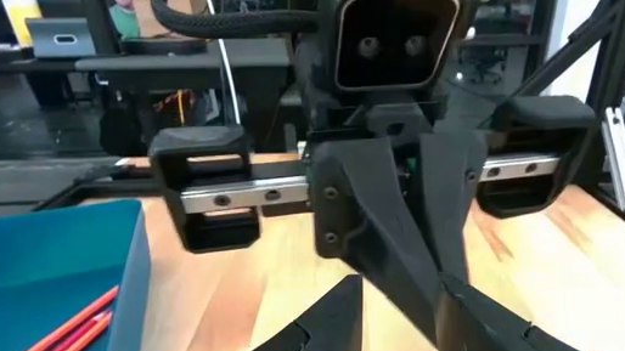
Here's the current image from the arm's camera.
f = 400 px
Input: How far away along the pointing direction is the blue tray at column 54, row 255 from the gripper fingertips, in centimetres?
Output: 25 cm
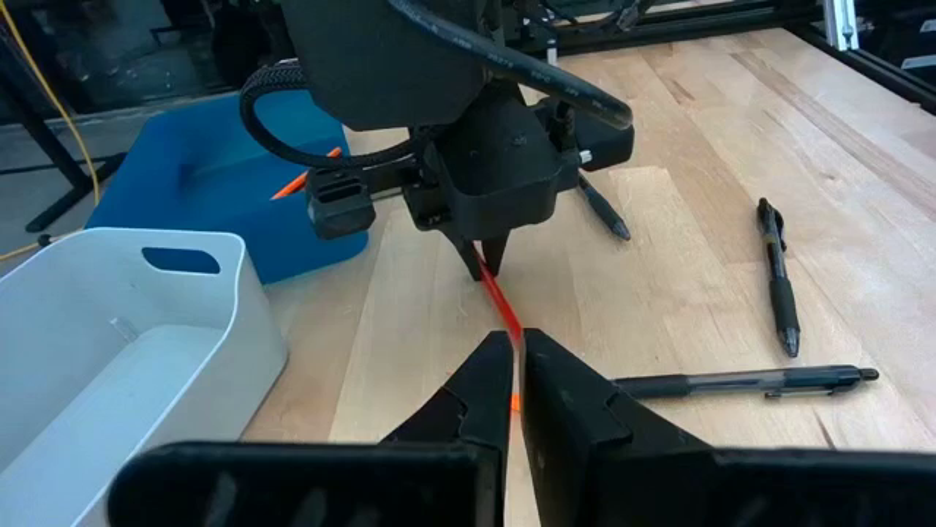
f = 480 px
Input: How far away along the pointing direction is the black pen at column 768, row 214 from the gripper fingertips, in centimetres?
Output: 22 cm
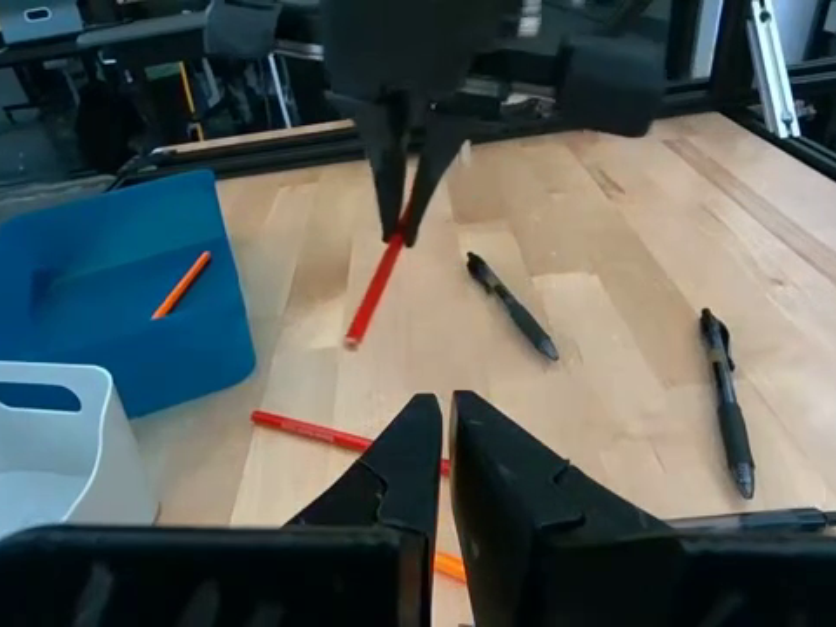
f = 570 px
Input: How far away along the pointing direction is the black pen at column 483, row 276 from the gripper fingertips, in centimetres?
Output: 31 cm
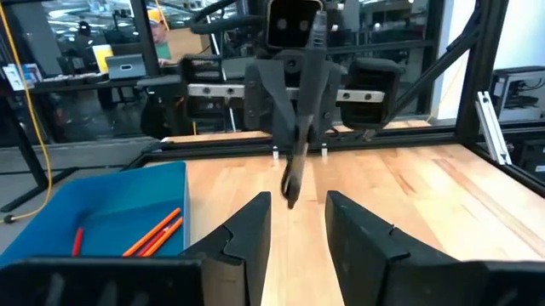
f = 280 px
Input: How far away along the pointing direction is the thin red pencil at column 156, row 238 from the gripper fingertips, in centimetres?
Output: 22 cm
